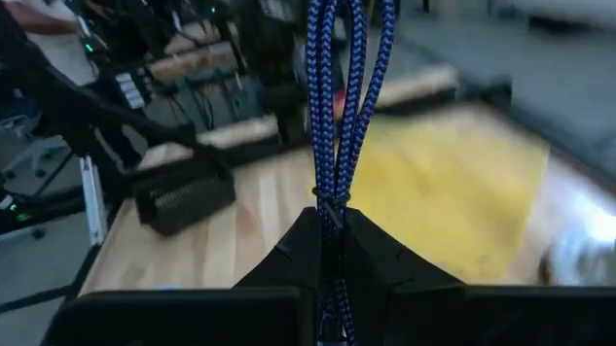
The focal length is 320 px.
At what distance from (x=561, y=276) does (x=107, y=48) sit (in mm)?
1927

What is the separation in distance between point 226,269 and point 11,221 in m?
0.511

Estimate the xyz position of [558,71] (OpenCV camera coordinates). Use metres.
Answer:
(1.820, -0.740, 2.297)

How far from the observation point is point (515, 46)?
278.9cm

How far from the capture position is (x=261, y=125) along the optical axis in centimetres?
72.8

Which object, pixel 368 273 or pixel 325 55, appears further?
pixel 325 55

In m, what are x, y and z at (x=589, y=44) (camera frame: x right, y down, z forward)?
(2.243, -1.027, 2.523)

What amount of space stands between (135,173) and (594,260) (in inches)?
27.71

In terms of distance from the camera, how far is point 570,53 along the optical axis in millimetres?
2455

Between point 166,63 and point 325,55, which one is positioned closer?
point 325,55

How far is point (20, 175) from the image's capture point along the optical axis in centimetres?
292.0

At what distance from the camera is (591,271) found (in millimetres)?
286

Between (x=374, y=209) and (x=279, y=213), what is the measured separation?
0.144 metres

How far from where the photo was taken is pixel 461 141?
54.1 cm

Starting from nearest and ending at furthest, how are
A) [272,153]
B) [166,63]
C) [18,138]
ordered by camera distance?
[272,153]
[166,63]
[18,138]

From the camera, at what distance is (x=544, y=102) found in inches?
80.14

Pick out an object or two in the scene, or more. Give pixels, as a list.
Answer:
- purple-blue braided cord (339, 86)

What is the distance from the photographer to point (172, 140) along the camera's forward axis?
1.868ft
